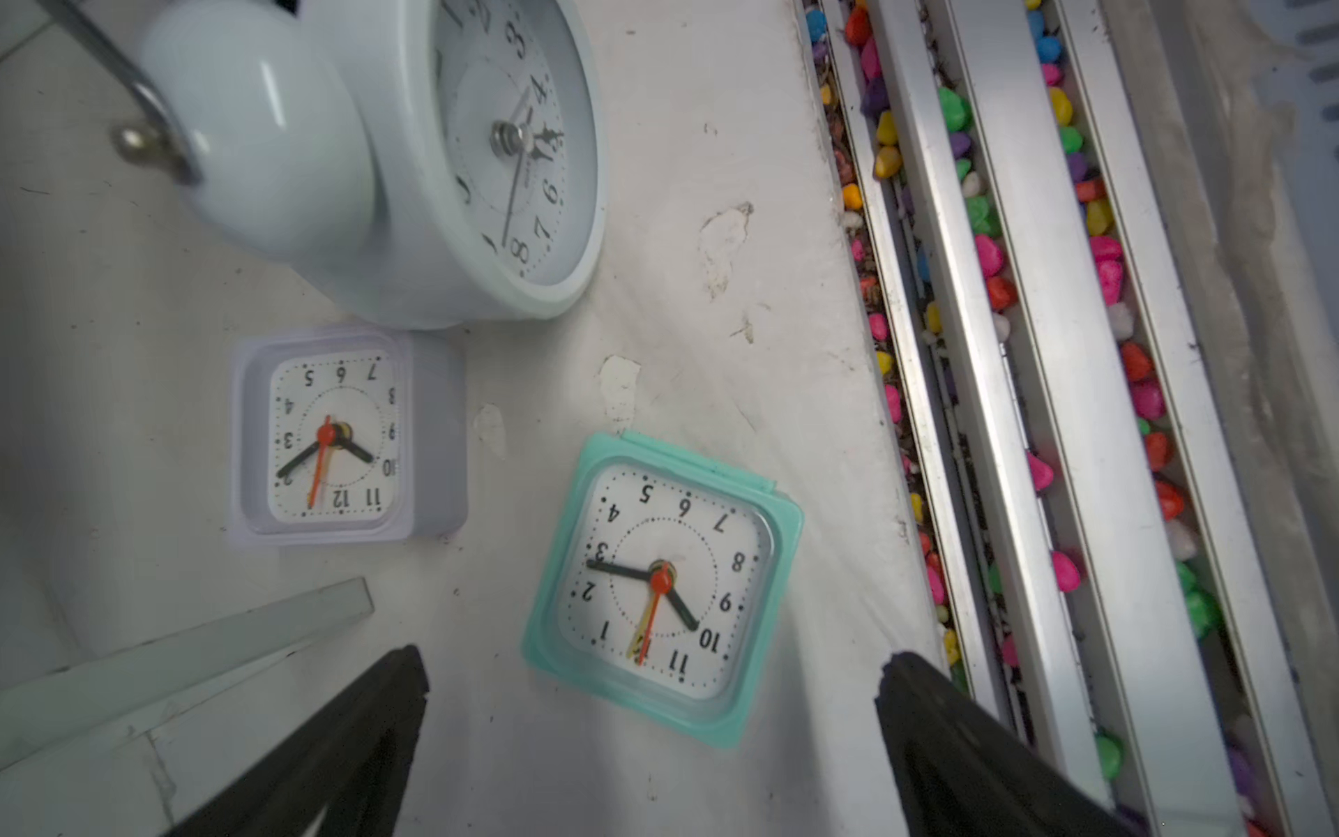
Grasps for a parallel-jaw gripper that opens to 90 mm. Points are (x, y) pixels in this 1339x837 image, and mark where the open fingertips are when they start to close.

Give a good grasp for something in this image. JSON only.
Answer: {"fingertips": [[547, 512], [808, 614]]}

